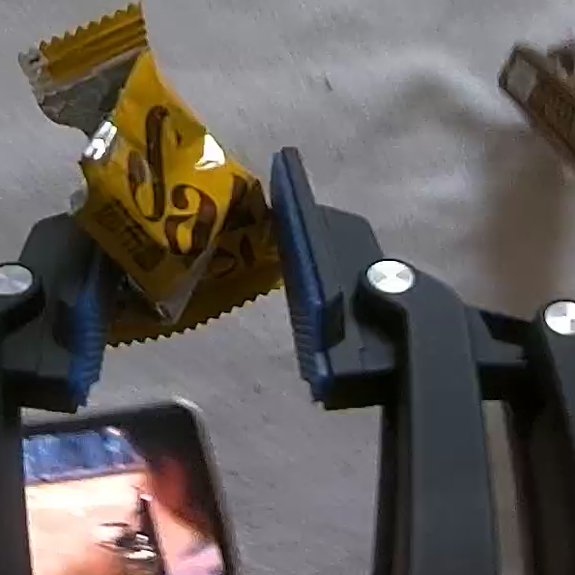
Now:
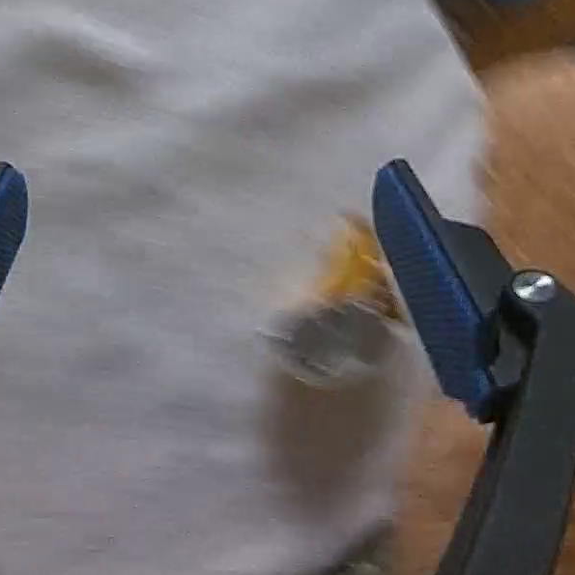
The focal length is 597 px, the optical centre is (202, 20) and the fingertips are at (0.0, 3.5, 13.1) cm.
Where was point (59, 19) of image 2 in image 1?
[441, 68]
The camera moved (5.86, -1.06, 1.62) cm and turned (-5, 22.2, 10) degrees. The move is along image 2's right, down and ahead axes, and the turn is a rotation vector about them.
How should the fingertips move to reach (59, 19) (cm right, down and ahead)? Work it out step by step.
Same point in image 1: (441, 68)
Lens distortion: too large to triangulate
Depth ~ 23.6 cm
Right of the camera ~ -5.8 cm
Down from the camera ~ 0.0 cm
Offset = (right, down, depth) - fingertips = (-5.8, 0.0, 23.6) - (0.0, 3.5, 13.1) = (-5.8, -3.5, 10.5) cm
Is that point where the fingertips would close? no
